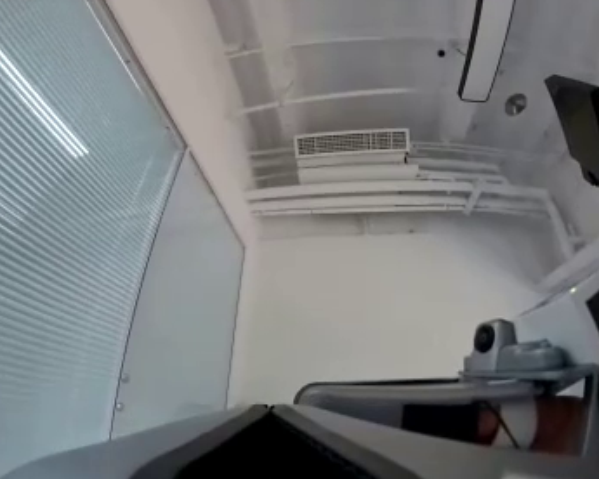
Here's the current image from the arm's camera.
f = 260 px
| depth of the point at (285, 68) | 202.8 cm |
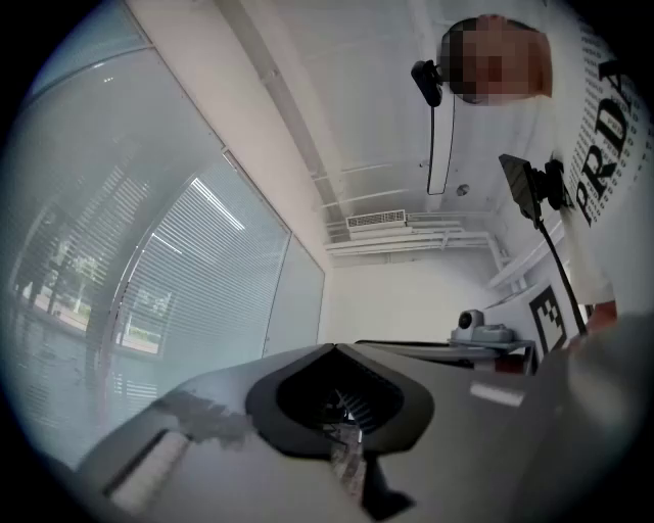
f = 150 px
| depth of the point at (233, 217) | 107.9 cm |
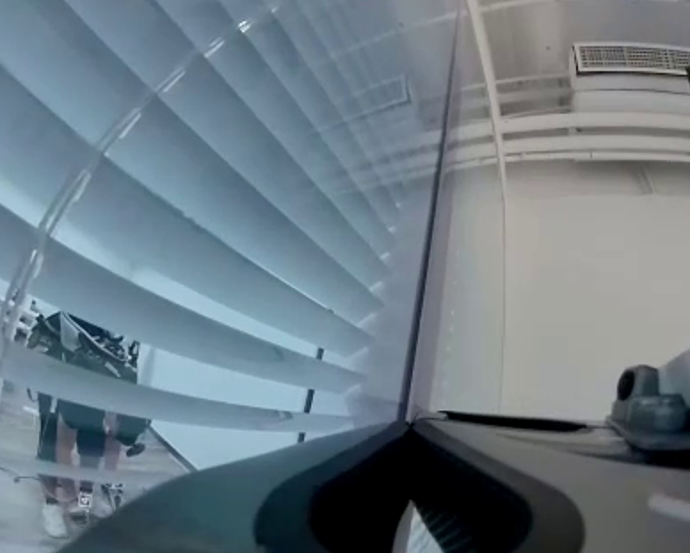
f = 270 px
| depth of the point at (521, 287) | 133.9 cm |
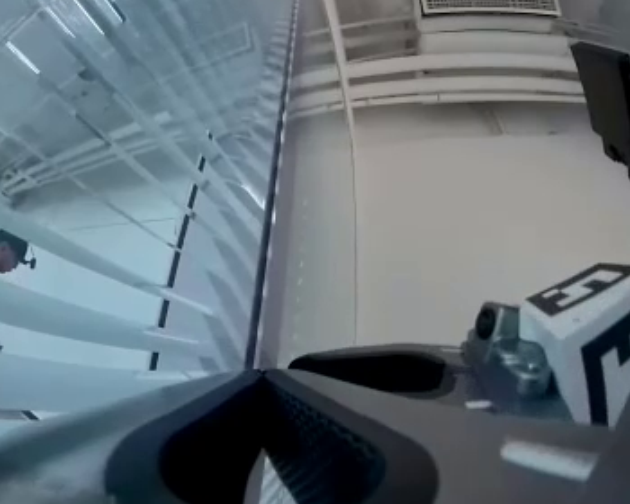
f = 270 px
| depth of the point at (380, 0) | 151.6 cm |
